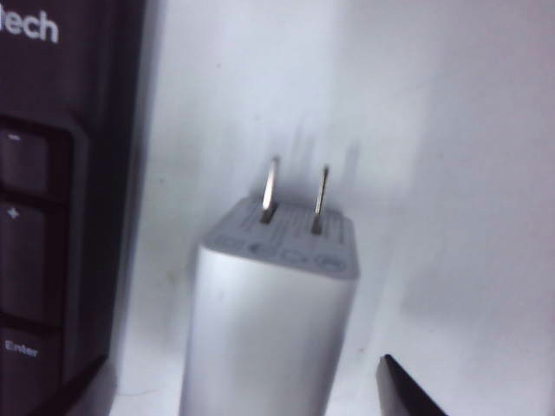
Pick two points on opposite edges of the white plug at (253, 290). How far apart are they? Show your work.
True size ≈ 3.1 cm
Opposite edges: (195, 283), (350, 302)
Size in the image = √((350 − 195)² + (302 − 283)²) = 156 px
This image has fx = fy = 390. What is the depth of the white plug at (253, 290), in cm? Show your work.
Distance from the camera = focal length × true size ÷ size in the image = 390 × 3.1 ÷ 156 = 7.8 cm
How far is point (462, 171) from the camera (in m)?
0.108
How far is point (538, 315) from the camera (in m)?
0.116
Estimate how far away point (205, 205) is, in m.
0.117
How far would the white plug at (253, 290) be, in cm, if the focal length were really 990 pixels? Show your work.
Distance from the camera = focal length × true size ÷ size in the image = 990 × 3.1 ÷ 156 = 19.7 cm
